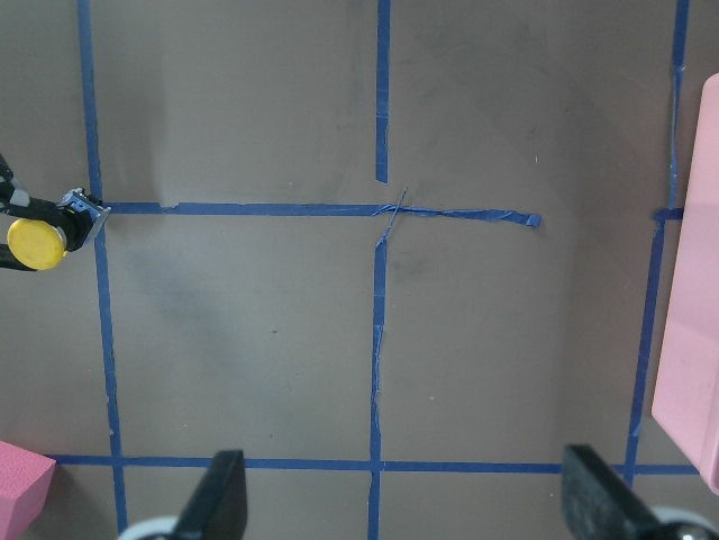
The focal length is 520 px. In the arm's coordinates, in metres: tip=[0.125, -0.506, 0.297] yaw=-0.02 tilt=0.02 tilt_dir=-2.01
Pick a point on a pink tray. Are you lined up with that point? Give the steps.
Pink tray: at (685, 410)
Spot straight below the gripper: (381, 296)
Offset right in the picture ~ 0.238 m
Offset up in the picture ~ -0.087 m
Picture right, in the arm's axes = (cos(yaw), sin(yaw)) = (cos(-0.02), sin(-0.02)) = (1.000, -0.020)
Picture up, in the arm's axes = (-sin(yaw), cos(yaw)) = (0.020, 1.000)
Move = offset right * picture right + offset up * picture up = 0.238 * (1.000, -0.020) + (-0.087) * (0.020, 1.000) = (0.236, -0.092) m
Target = tip + move = (0.125, -0.506) + (0.236, -0.092) = (0.361, -0.598) m
Distance to move = sqrt(0.236**2 + (-0.092)**2) = 0.253 m
Lined up (within 0.02 m)? 0.253 >= 0.02, so no
